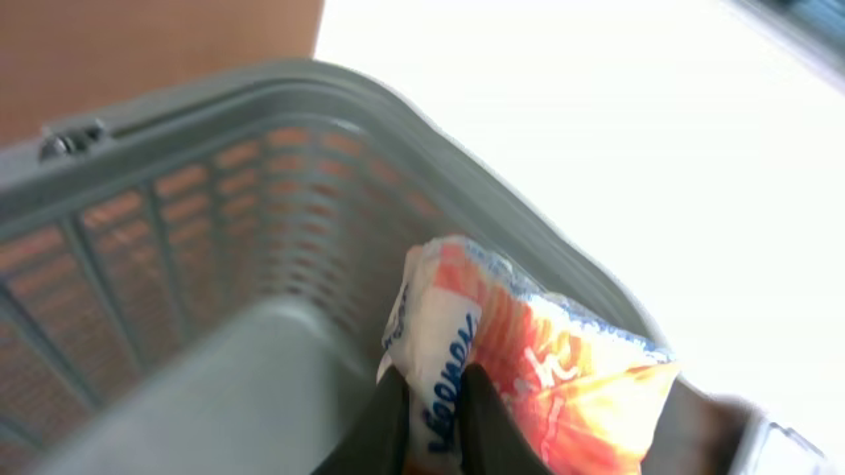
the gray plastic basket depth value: 32.6 centimeters
